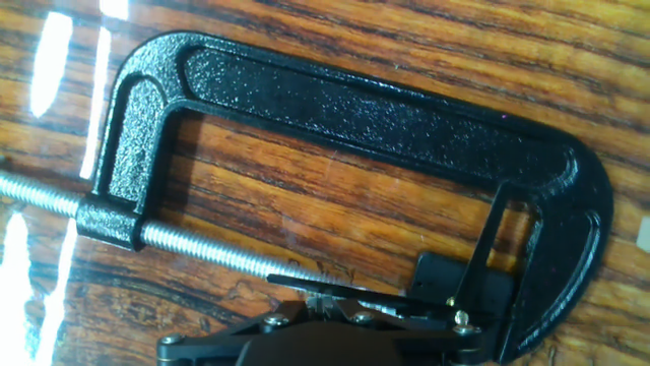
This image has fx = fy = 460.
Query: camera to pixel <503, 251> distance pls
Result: ~27.4 centimetres
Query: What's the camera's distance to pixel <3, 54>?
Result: ~28.5 centimetres
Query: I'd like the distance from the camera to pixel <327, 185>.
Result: ~27.9 centimetres
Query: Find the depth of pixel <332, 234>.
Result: ~28.3 centimetres
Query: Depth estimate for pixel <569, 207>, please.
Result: ~25.4 centimetres
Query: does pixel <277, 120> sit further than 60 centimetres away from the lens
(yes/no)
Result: no
